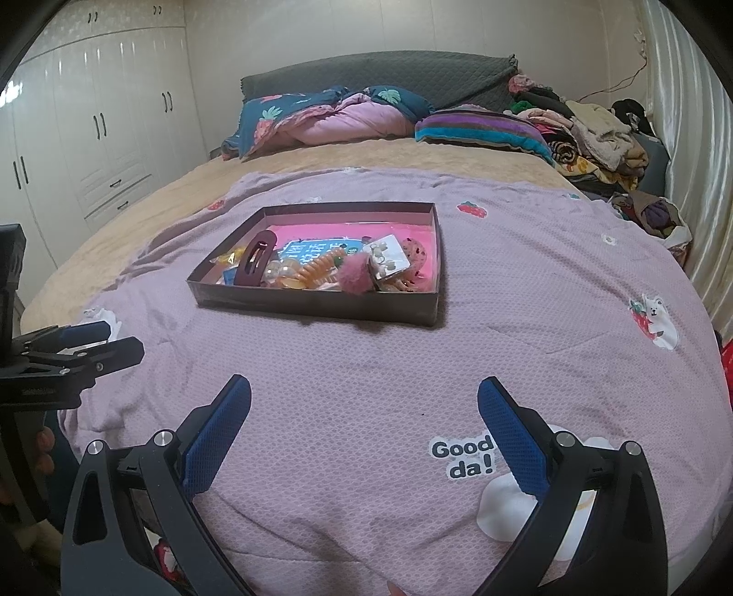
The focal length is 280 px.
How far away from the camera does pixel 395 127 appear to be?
1.17m

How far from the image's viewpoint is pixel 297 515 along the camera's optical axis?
14.2 centimetres

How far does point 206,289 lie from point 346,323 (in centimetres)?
17.8

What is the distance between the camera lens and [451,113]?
1006 millimetres

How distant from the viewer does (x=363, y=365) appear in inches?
9.28

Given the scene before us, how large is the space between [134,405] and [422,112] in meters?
1.46

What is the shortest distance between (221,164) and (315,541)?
1.67 metres

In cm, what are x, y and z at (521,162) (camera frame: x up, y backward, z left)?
(49.6, -80.8, -56.2)

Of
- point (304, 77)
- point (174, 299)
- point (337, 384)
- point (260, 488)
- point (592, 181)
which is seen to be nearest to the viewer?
point (260, 488)

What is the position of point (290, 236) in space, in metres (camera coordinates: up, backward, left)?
(0.105, -0.441, 0.121)

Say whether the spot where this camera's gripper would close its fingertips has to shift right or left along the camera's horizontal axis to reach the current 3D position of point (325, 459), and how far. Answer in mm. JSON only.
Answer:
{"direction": "left", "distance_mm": 29}

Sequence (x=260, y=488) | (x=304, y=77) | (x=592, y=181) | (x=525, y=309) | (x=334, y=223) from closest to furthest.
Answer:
(x=260, y=488)
(x=525, y=309)
(x=334, y=223)
(x=592, y=181)
(x=304, y=77)

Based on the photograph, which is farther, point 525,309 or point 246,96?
point 246,96

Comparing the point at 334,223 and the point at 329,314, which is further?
the point at 334,223

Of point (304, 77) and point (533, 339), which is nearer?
point (533, 339)

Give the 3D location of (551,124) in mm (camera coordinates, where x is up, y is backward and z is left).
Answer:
(975, -1067, -1035)

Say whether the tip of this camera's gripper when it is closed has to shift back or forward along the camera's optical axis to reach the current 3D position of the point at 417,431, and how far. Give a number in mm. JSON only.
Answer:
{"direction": "forward", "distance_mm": 56}

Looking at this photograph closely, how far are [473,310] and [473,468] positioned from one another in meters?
0.16

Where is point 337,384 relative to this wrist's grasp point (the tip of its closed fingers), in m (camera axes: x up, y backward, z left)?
(-0.032, -0.094, 0.023)

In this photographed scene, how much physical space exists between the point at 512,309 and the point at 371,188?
0.42 metres

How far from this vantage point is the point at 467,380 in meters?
0.21

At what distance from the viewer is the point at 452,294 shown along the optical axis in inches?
11.66

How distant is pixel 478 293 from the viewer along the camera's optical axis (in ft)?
0.96

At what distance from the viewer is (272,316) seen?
0.29m

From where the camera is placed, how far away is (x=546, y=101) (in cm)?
112.1

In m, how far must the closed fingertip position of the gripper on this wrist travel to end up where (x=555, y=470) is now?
0.09

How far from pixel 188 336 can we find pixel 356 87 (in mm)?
2096
